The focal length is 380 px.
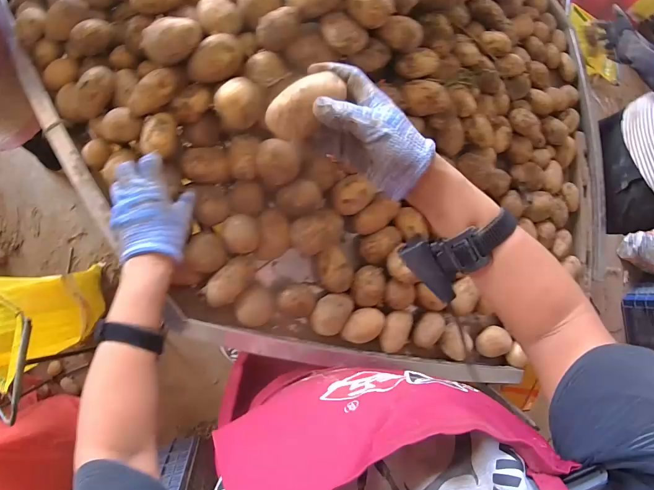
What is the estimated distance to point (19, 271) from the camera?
114.0 cm

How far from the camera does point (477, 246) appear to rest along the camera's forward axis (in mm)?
312

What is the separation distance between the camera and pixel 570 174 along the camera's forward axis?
67.2cm

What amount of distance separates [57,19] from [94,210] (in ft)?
0.97

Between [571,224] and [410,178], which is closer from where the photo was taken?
[410,178]

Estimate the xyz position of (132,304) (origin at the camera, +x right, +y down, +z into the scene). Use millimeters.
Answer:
(-184, 59, 326)

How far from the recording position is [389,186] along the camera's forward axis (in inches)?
13.13

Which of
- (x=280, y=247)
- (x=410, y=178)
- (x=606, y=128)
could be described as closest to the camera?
(x=410, y=178)

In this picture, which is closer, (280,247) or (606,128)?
(280,247)

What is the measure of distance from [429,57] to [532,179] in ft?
0.99

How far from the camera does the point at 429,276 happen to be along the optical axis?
36.0cm

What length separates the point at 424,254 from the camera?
359 mm

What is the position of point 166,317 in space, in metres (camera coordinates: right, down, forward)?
(-0.204, 0.096, 0.452)

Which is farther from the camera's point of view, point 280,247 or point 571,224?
point 571,224

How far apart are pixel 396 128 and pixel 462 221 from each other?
0.321ft

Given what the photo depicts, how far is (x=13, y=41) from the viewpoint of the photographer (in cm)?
37.5

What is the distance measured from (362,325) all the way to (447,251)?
8.60 inches

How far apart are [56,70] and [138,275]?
36.0 centimetres

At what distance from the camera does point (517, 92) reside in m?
0.59

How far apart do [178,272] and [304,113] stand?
0.866 feet

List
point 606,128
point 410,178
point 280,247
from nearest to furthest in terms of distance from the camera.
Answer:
point 410,178 < point 280,247 < point 606,128

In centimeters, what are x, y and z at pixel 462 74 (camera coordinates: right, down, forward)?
(21.8, -26.2, 52.9)

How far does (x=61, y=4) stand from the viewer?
1.181ft
